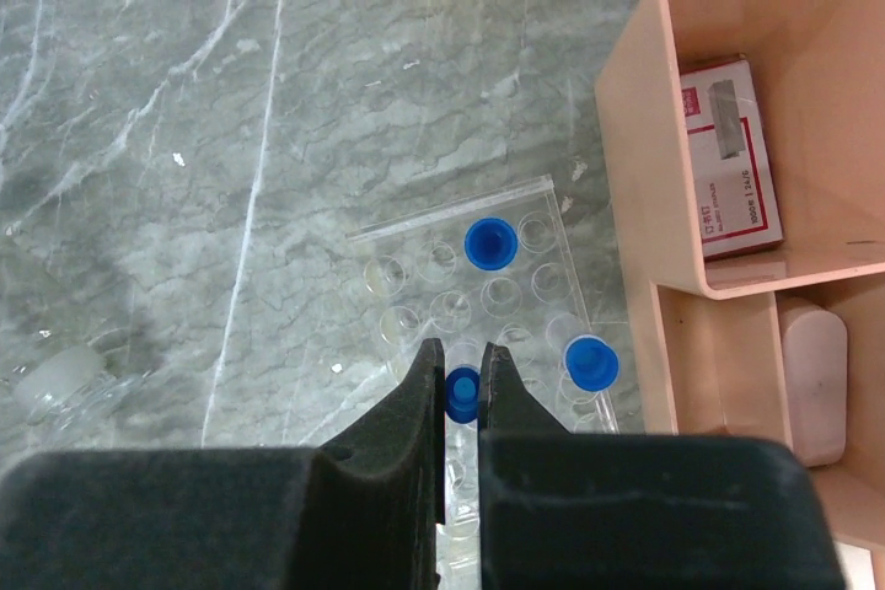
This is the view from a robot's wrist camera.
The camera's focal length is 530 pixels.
> How far must I push the gripper forward so the fingertips line up with the bottle located at (5, 363) in inches? Tell me briefly.
Roughly 1.6 inches.
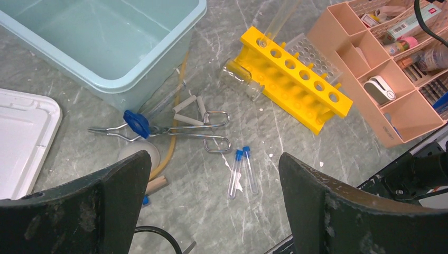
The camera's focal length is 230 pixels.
> How far must I push the gripper forward so the fingertips line up with the teal tub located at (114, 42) in inches? Tell me briefly.
Roughly 12.8 inches.
